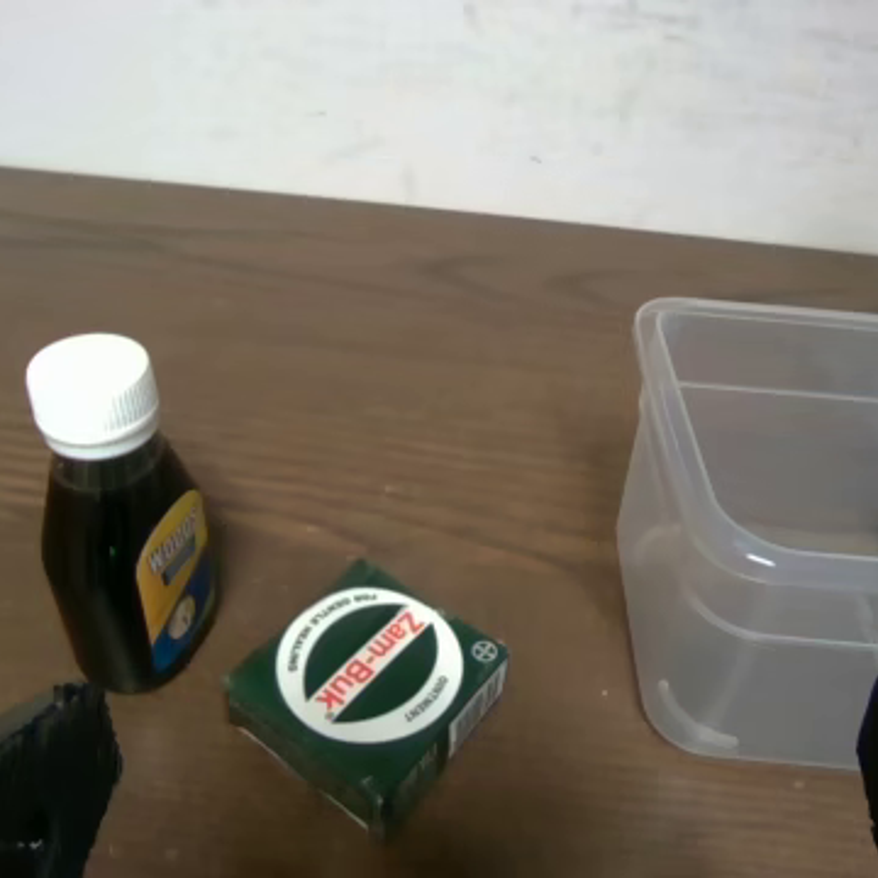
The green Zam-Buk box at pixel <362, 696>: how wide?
6.4 centimeters.
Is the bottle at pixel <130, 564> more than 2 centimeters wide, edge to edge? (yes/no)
Yes.
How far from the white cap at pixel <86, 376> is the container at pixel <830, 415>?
26.3 centimeters.
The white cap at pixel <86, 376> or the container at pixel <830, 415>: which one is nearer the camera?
The white cap.
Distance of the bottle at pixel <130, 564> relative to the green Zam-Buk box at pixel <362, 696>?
7.5 centimeters.
